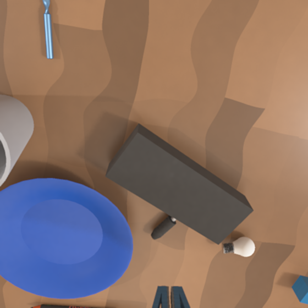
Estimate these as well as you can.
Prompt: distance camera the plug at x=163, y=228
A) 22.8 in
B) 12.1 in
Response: B

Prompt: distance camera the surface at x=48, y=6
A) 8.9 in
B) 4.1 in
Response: A

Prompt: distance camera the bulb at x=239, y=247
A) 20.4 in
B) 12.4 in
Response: B

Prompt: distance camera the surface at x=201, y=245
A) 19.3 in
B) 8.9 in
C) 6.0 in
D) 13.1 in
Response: D

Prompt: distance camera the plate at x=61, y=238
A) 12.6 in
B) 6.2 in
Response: A

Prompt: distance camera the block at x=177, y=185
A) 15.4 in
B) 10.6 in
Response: B

